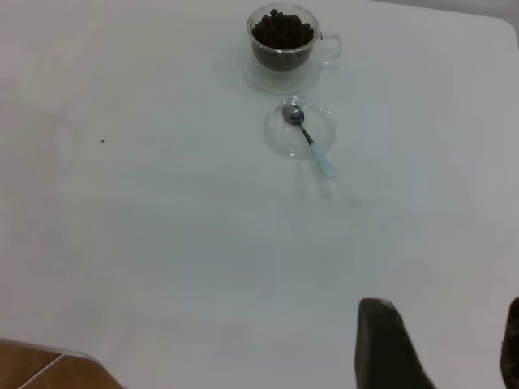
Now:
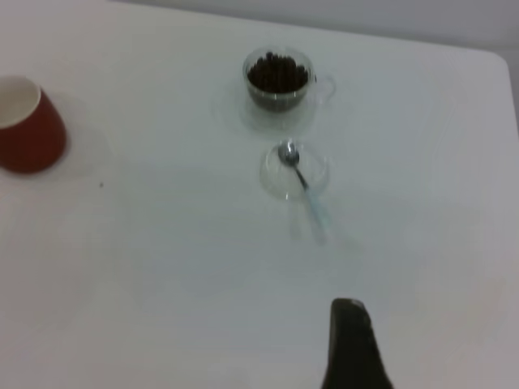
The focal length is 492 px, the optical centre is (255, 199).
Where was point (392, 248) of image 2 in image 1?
[397, 204]
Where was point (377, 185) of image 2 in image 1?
[383, 143]
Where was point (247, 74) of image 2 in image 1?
[252, 30]
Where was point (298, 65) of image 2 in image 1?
[303, 23]
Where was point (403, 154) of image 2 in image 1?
[409, 114]
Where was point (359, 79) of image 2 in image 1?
[365, 41]
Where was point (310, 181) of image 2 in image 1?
[315, 139]
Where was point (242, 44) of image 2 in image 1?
[246, 7]
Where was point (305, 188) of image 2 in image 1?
[310, 144]
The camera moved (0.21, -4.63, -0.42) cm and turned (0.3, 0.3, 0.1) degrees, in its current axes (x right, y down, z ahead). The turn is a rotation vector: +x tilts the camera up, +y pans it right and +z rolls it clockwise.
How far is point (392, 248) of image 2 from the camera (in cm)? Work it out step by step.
Same point in image 1: (397, 204)
Lens distortion: small
With the camera's turn undone = (397, 204) rotated by (-0.3, -0.3, -0.1) degrees = (394, 206)
Parallax in y = 206 - 248 = -42 px
Pixels from centre = 206 - 199 = 7 px
Depth = (focal length × move down - pixels from centre × move ahead) / parallax = (492 × (-4.63) - 7 × (-0.42)) / (-42) = (-2277.96 - (-2.94)) / (-42) = -2275.02 / (-42) = 54.2 cm
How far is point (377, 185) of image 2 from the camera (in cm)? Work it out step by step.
Same point in image 1: (383, 143)
Lens distortion: small
With the camera's turn undone = (383, 143) rotated by (-0.3, -0.3, -0.1) degrees = (380, 145)
Parallax in y = 145 - 185 = -40 px
Pixels from centre = 145 - 199 = -54 px
Depth = (focal length × move down - pixels from centre × move ahead) / parallax = (492 × (-4.63) - (-54) × (-0.42)) / (-40) = (-2277.96 - 22.68) / (-40) = -2300.64 / (-40) = 57.5 cm
